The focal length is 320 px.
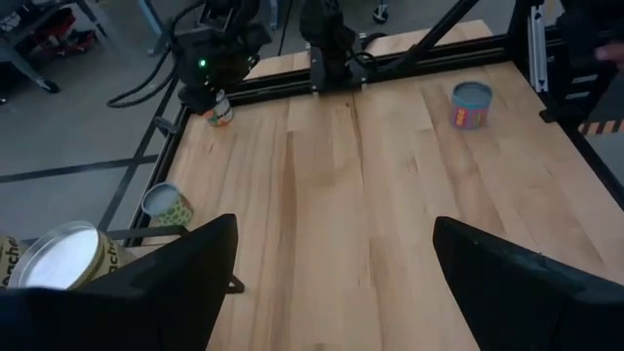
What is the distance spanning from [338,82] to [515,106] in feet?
1.125

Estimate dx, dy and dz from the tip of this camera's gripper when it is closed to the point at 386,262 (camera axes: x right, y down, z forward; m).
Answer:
(0.090, 0.097, 0.325)

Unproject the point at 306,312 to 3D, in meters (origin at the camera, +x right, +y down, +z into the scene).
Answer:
(-0.010, 0.175, 0.412)

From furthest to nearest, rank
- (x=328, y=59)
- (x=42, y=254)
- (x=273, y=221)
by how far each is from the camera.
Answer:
(x=328, y=59)
(x=273, y=221)
(x=42, y=254)

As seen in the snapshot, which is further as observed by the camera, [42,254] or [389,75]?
[389,75]

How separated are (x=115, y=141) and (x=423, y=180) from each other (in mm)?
2411

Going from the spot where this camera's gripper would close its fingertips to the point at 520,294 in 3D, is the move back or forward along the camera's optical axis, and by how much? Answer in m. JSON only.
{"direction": "back", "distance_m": 0.039}

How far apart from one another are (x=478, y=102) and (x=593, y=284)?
531 millimetres

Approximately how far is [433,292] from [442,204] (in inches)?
5.42

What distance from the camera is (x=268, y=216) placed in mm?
521

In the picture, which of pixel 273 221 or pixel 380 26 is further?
pixel 380 26

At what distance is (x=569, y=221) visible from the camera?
42.2 centimetres

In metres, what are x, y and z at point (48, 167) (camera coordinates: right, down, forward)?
(-1.909, -0.082, 2.242)

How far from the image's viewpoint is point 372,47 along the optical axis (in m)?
0.777

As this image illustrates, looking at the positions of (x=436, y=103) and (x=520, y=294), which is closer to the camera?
(x=520, y=294)

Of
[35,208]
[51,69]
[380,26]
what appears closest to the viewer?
[35,208]

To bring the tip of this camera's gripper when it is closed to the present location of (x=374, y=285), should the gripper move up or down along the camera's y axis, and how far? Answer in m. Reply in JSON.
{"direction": "down", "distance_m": 0.122}

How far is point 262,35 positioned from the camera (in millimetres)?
484

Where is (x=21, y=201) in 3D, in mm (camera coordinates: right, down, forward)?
(-1919, 149, 2053)

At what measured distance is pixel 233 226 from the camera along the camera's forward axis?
0.328 ft

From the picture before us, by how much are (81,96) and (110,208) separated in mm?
1637

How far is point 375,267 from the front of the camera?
17.05 inches

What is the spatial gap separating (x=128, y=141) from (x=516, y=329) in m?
2.591

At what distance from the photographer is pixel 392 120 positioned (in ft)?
2.000

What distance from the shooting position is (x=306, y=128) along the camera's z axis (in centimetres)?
64.2

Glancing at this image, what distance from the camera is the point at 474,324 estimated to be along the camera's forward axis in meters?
0.087

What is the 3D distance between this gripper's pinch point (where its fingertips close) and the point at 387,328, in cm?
32.8
